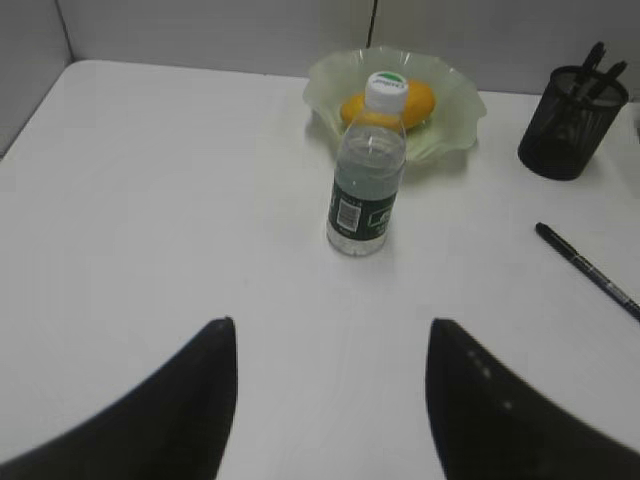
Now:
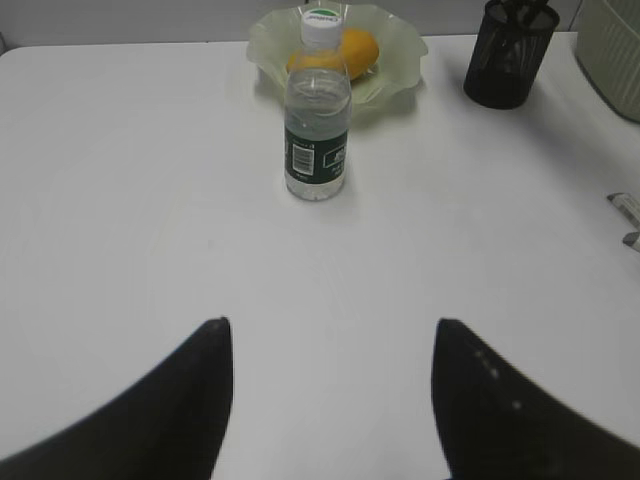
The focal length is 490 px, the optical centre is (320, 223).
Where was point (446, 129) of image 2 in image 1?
[496, 194]
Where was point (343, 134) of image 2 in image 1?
[392, 195]
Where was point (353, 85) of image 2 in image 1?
[405, 136]
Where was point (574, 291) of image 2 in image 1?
[616, 392]
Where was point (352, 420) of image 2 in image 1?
out of view
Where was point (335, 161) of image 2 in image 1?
[380, 221]
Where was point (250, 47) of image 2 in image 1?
[308, 89]
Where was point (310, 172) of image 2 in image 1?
[354, 228]
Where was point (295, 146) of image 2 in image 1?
[342, 201]
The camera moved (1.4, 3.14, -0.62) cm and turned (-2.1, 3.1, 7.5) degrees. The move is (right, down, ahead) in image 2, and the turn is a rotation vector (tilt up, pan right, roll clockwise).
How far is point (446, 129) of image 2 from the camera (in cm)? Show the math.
In image 1: (496, 194)
Lens distortion: small
Corrected for the turn = (496, 194) rotated by (2.1, -3.1, -7.5) degrees = (461, 156)
Parallax in y = 156 - 129 = 27 px
Pixels from centre = 156 - 223 = -67 px
Depth = (focal length × move down - pixels from centre × move ahead) / parallax = (490 × 3.14 - (-67) × (-0.62)) / 27 = (1538.6 - 41.54) / 27 = 1497.06 / 27 = 55.4 cm
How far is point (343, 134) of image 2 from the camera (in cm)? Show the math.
In image 1: (392, 195)
Lens distortion: small
Corrected for the turn = (392, 195) rotated by (2.1, -3.1, -7.5) degrees = (360, 170)
Parallax in y = 170 - 134 = 36 px
Pixels from centre = 170 - 223 = -53 px
Depth = (focal length × move down - pixels from centre × move ahead) / parallax = (490 × 3.14 - (-53) × (-0.62)) / 36 = (1538.6 - 32.86) / 36 = 1505.74 / 36 = 41.8 cm
